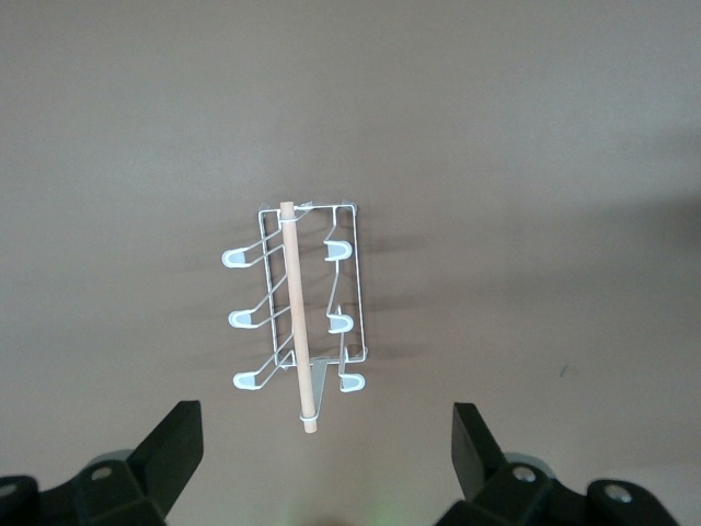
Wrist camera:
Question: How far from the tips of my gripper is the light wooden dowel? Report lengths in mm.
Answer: 284

